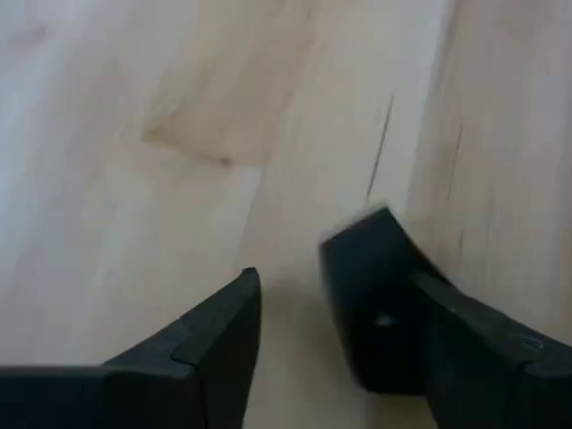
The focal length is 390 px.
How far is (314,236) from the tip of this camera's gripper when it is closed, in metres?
0.015

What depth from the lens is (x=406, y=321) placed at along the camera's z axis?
0.305 feet

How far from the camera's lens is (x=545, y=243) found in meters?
0.106

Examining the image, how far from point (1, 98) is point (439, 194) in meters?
0.146

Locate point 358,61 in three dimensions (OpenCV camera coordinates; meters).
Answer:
(0.023, -0.050, 0.125)

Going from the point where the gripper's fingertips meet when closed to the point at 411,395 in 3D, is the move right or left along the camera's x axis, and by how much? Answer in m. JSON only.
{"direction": "right", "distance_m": 0.018}

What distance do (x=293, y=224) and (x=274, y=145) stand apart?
0.026 m

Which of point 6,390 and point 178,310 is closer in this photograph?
point 6,390

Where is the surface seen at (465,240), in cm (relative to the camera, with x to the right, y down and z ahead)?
(5.1, 0.7, 10.8)

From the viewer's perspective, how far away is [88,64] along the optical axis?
132 mm

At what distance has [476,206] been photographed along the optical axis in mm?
110

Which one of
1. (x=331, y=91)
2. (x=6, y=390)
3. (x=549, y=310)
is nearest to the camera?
(x=6, y=390)

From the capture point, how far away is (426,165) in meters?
0.114

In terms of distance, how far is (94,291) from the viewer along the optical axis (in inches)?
4.44

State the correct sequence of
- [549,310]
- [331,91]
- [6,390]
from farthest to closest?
[331,91]
[549,310]
[6,390]

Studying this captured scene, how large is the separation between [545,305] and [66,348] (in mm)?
133

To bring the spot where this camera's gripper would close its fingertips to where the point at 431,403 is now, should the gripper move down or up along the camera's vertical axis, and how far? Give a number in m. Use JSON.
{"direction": "down", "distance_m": 0.023}

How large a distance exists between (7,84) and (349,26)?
0.117 meters

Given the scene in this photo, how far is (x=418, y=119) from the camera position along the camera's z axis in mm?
118

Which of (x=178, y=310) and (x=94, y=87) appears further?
(x=94, y=87)

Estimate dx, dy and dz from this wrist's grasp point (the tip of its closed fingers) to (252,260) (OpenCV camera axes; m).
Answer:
(-0.023, -0.007, 0.002)

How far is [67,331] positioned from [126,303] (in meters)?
0.019

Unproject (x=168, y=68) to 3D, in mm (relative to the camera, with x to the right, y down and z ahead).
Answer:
(-39, -48, 129)

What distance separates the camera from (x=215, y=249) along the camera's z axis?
113mm

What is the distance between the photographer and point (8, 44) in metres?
0.137

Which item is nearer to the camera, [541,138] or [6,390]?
[6,390]

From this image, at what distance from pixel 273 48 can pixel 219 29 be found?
0.066 feet
